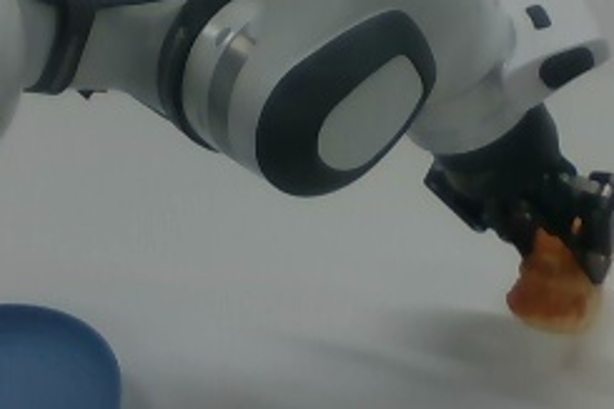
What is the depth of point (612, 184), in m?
0.92
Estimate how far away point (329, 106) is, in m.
0.77
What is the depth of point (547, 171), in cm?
91.8
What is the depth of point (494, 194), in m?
0.92
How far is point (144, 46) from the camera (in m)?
0.85
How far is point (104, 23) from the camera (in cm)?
82.5
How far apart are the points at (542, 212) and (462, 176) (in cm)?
6.8
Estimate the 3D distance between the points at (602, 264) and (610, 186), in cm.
8.5
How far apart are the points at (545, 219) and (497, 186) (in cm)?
5.8
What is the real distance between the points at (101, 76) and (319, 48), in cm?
13.4
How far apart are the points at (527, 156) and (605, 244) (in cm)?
9.3
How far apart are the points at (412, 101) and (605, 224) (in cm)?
19.6
